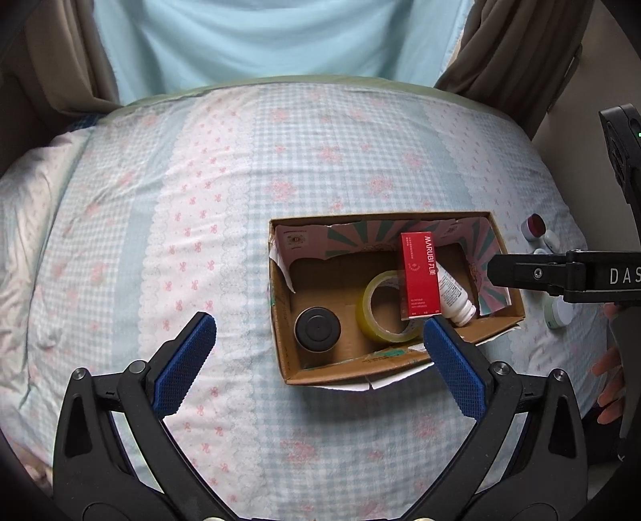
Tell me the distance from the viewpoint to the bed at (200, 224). 36.6 cm
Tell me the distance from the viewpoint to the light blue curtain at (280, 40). 62.3 cm
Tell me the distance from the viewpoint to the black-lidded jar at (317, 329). 26.8 cm
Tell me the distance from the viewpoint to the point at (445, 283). 30.5 cm
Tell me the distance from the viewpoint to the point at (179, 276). 32.6 cm
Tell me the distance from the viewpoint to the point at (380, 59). 71.7 cm
